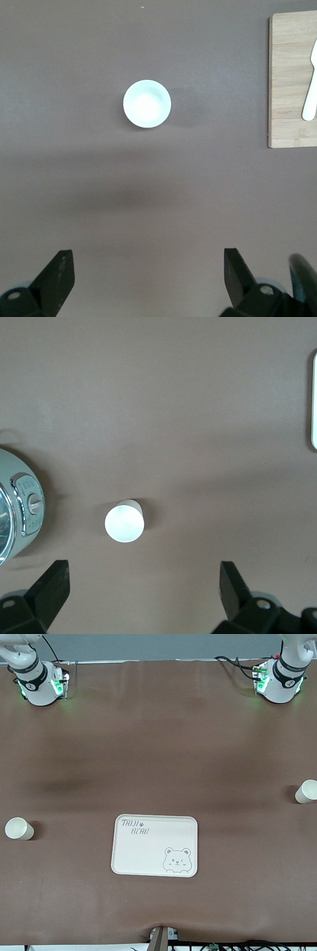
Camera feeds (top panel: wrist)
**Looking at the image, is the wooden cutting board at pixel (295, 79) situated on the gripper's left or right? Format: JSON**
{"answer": "right"}

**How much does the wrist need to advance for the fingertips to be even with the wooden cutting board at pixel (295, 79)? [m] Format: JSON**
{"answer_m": 0.32}

